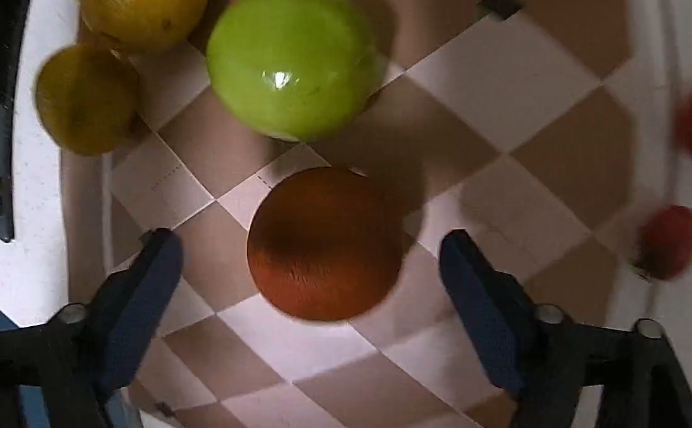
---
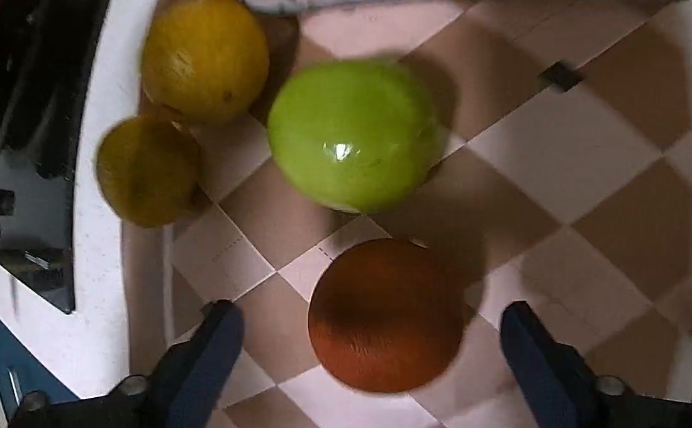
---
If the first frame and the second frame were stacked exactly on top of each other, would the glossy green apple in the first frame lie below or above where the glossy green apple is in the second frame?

above

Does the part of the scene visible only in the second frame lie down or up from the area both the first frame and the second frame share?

up

